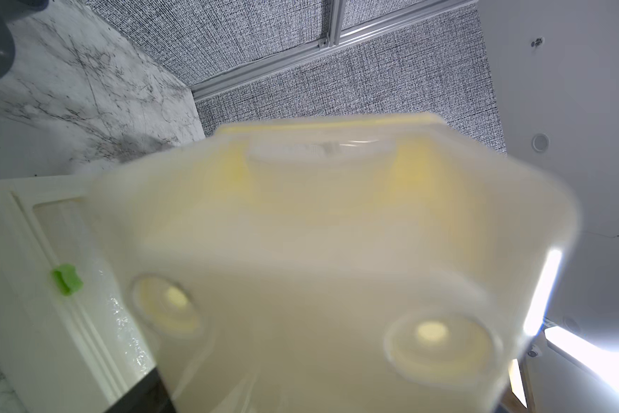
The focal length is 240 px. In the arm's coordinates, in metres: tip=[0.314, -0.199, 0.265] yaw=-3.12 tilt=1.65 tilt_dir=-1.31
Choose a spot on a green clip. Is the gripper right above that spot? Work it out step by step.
Green clip: at (67, 279)
Where the gripper would land: left of the image
Offset right in the image ~ -0.042 m, ignoring height (the point only appears right of the landing spot because of the viewpoint)
Offset up in the image ~ 0.086 m
Image right, in the arm's axes = (cos(yaw), sin(yaw)) = (cos(-3.12), sin(-3.12)) = (-1.000, -0.022)
Image up, in the arm's axes = (-sin(yaw), cos(yaw)) = (0.022, -1.000)
Move = offset right * image right + offset up * image up = -0.042 * (-1.000, -0.022) + 0.086 * (0.022, -1.000) = (0.044, -0.085) m
Target = tip + move = (0.314, -0.199) + (0.044, -0.085) = (0.358, -0.284) m
Length of the move = sqrt(0.044**2 + (-0.085)**2) = 0.096 m
Lined up (within 0.02 m)? 0.096 >= 0.02, so no
